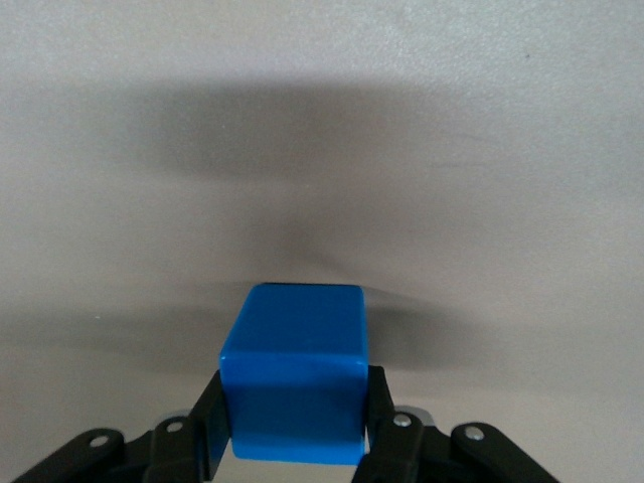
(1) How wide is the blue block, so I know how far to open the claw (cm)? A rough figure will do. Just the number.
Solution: 5
